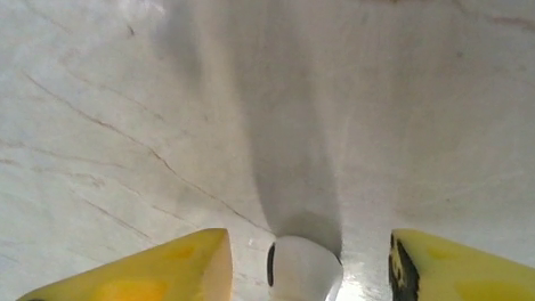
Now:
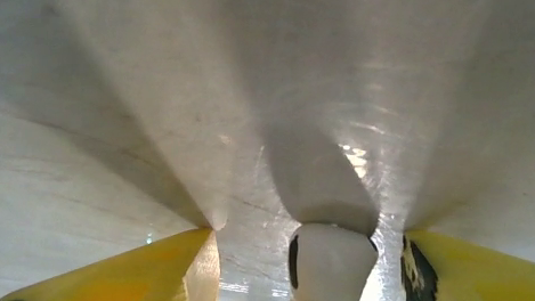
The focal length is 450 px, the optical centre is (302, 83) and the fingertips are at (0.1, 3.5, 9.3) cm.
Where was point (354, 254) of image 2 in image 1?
[320, 258]
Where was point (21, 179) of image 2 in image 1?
[68, 184]
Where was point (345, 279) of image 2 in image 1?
[315, 280]
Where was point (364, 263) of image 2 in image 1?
[329, 268]
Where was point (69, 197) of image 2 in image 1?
[100, 205]
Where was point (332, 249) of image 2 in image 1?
[303, 252]
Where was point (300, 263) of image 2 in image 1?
[276, 266]
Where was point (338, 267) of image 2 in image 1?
[309, 268]
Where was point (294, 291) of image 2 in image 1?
[271, 291]
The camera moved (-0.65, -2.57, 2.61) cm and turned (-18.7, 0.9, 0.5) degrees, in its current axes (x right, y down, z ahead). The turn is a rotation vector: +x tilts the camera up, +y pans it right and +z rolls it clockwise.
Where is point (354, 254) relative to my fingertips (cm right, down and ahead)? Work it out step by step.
In image 1: (320, 258)
Lens distortion: small
Corrected for the turn = (320, 258) rotated by (18.7, -0.9, -0.5) degrees = (313, 103)
Disparity in y = 103 - 254 = -151 px
Pixels from centre = 103 - 83 = 20 px
Depth = (focal length * move down - pixels from centre * move ahead) / disparity = (450 * (-2.57) - 20 * 2.61) / (-151) = (-1156.5 - 52.2) / (-151) = -1208.7 / (-151) = 8.0 cm
Right of the camera = (x - centre x) * depth / focal length = (354 - 302) * 8.0 / 450 = 0.9 cm
Down from the camera = (y - centre y) * depth / focal length = (254 - 83) * 8.0 / 450 = 3.0 cm
From the fingertips = (right, down, depth) - fingertips = (0.9, 3.0, 8.0) - (0.1, 3.5, 9.3) = (0.8, -0.5, -1.3) cm
Is that point where the fingertips would close? yes
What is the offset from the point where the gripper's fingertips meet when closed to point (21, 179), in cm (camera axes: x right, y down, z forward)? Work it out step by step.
In image 1: (68, 184)
Lens distortion: small
Corrected for the turn = (68, 184) rotated by (18.7, -0.9, -0.5) degrees = (64, 38)
Disparity in y = 38 - 179 = -141 px
Pixels from centre = 38 - 83 = -45 px
Depth = (focal length * move down - pixels from centre * move ahead) / disparity = (450 * (-2.57) - (-45) * 2.61) / (-141) = (-1156.5 - (-117.45)) / (-141) = -1039.05 / (-141) = 7.4 cm
Right of the camera = (x - centre x) * depth / focal length = (21 - 302) * 7.4 / 450 = -4.6 cm
Down from the camera = (y - centre y) * depth / focal length = (179 - 83) * 7.4 / 450 = 1.6 cm
From the fingertips = (right, down, depth) - fingertips = (-4.6, 1.6, 7.4) - (0.1, 3.5, 9.3) = (-4.7, -1.9, -1.9) cm
Is that point where the fingertips would close? no
